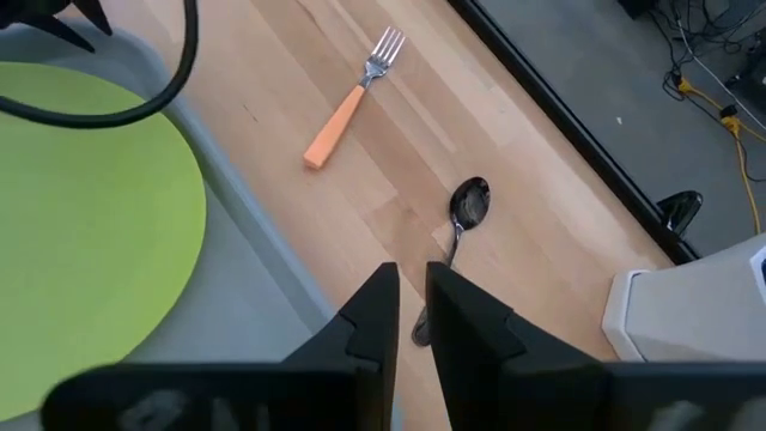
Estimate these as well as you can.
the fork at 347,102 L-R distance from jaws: left by 5 centimetres
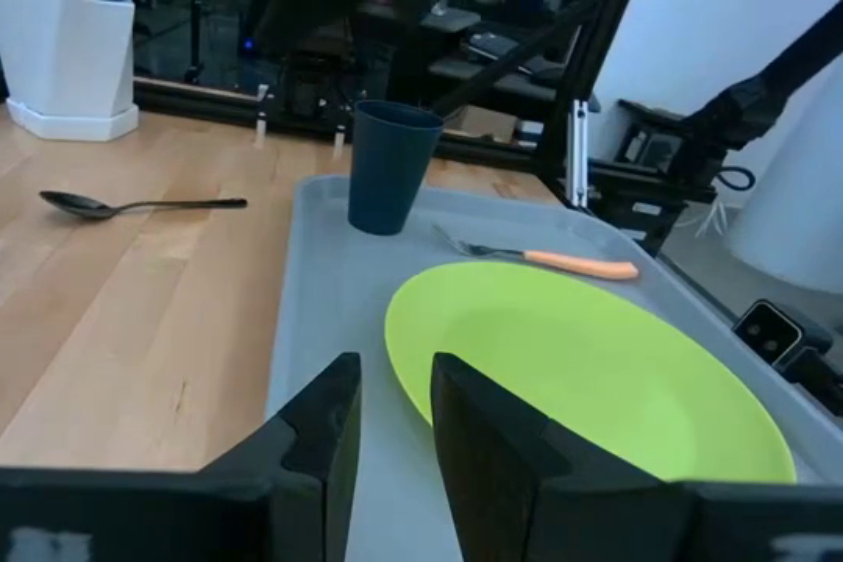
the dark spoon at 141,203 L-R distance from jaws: left by 20 centimetres
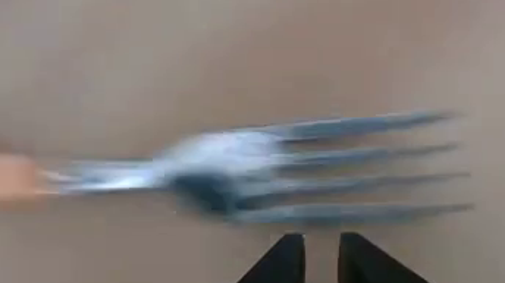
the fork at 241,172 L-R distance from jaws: left by 2 centimetres
